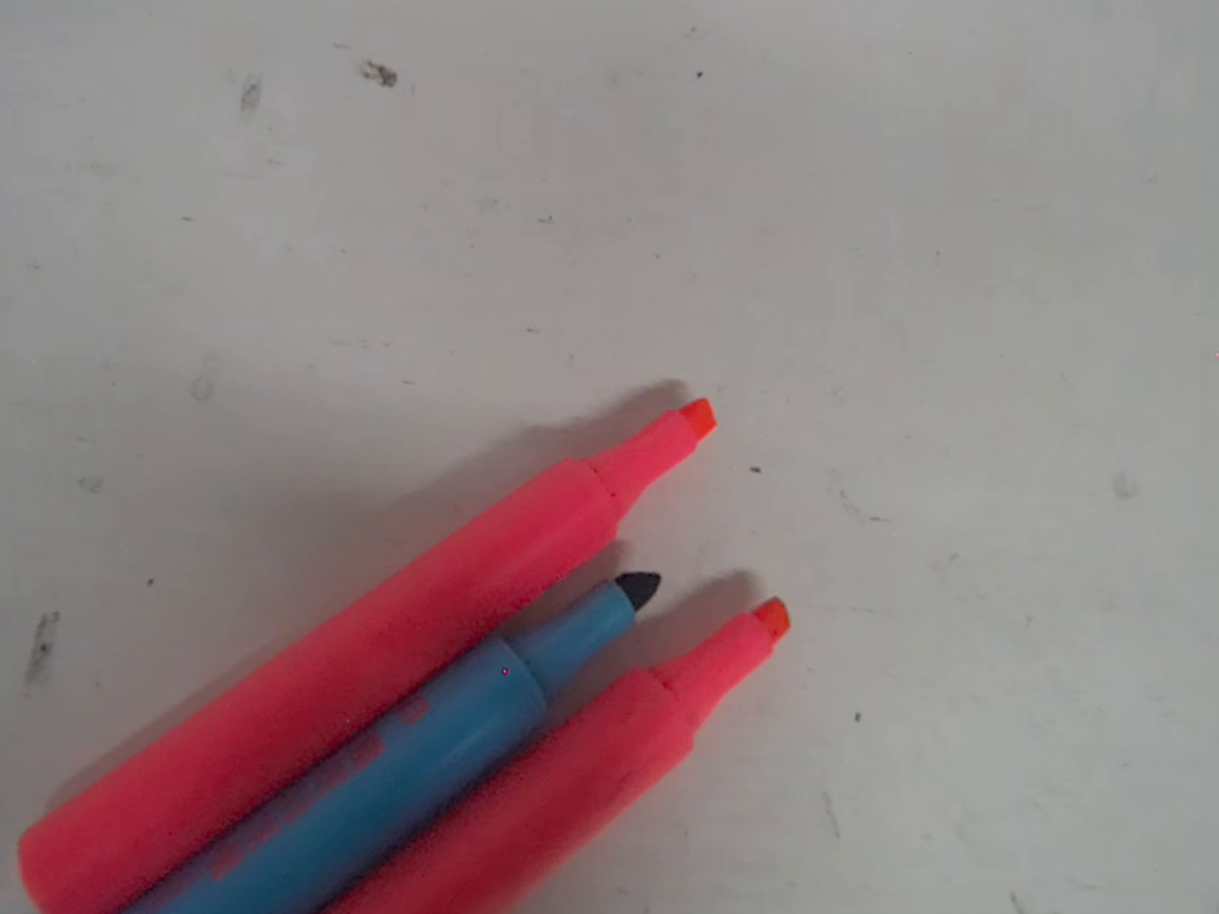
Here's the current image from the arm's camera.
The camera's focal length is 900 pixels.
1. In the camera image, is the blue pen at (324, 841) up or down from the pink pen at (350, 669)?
down
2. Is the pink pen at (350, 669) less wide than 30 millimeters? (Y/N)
Y.
